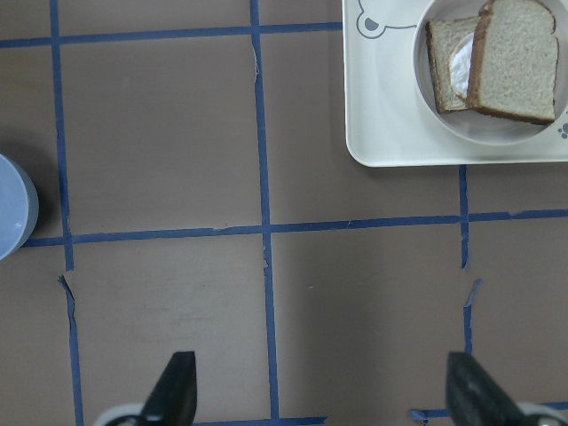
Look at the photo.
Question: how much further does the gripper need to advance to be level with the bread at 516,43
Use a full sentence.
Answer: Measured along the approach axis, the fingertips are short of the bread at 516,43 by 31.3 centimetres.

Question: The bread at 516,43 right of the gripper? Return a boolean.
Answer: true

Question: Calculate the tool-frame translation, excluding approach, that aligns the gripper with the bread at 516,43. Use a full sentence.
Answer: Move the gripper 23.5 centimetres to the right and 20.9 centimetres up.

